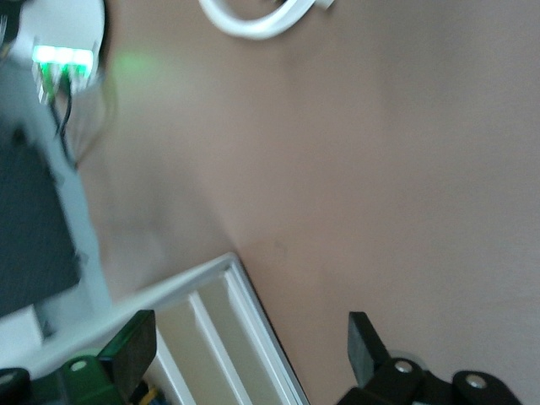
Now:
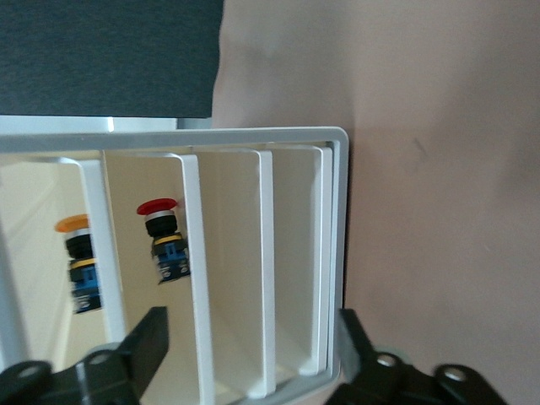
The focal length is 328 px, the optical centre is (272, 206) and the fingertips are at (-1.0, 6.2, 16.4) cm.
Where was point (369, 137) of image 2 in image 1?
[249, 251]
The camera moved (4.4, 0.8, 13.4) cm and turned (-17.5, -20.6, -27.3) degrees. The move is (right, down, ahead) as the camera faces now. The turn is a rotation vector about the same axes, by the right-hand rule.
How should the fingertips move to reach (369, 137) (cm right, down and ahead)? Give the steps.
In image 1: (249, 251)
Lens distortion: small
Corrected for the turn = (249, 251) rotated by (17.5, 20.6, 27.3) degrees = (372, 165)
Shift in y = 165 - 137 = 28 px
Pixels from centre = 165 - 206 = -41 px
Depth = (focal length * move down - pixels from centre * move ahead) / shift = (328 * 0.8 - (-41) * 13.4) / 28 = (262.4 - (-549.4)) / 28 = 811.8 / 28 = 29.0 cm
Right of the camera = (x - centre x) * depth / focal length = (369 - 272) * 29.0 / 328 = 8.6 cm
Down from the camera = (y - centre y) * depth / focal length = (137 - 206) * 29.0 / 328 = -6.1 cm
From the fingertips = (right, down, depth) - fingertips = (8.6, -6.1, 29.0) - (-1.0, 6.2, 16.4) = (9.6, -12.3, 12.6) cm
Is that point where the fingertips would close? no
